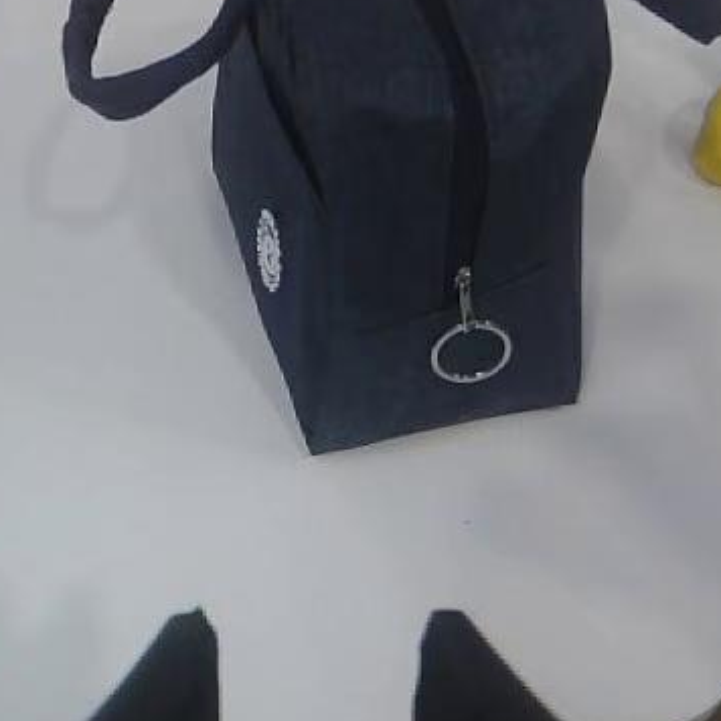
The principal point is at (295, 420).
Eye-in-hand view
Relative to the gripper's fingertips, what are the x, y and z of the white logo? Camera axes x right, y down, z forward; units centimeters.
(-1.5, -11.2, 28.3)
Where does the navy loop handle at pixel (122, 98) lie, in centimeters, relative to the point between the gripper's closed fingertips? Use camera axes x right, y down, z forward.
(-6.7, -15.4, 24.9)
